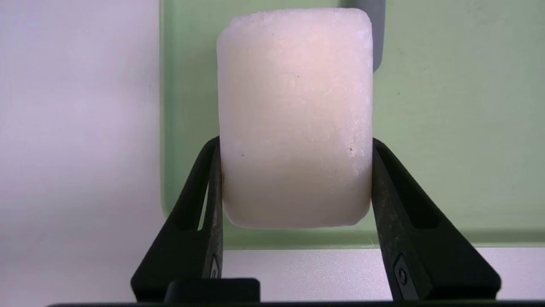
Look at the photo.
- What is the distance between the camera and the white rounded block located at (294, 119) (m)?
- 0.095 meters.
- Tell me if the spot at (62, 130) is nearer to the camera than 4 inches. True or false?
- False.
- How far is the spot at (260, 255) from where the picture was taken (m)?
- 0.190 meters.
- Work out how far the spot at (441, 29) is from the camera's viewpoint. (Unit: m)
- 0.189 meters.
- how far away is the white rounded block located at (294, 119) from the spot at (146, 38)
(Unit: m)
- 0.167 meters.
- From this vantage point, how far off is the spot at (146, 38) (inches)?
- 8.1 inches.
